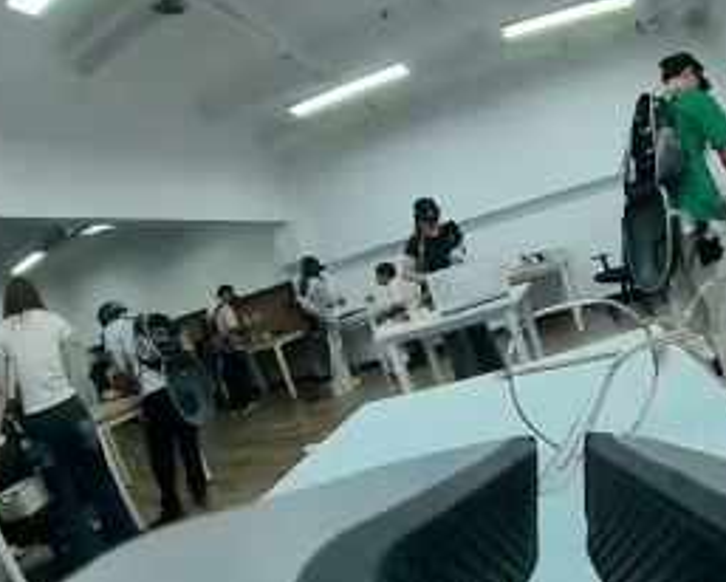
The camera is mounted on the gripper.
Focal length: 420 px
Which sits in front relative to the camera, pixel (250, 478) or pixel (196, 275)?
pixel (250, 478)
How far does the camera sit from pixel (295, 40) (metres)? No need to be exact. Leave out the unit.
4.0
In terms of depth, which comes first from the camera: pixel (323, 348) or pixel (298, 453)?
pixel (298, 453)
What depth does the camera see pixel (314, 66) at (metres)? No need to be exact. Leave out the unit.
4.3
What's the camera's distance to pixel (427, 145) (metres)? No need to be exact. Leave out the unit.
5.0
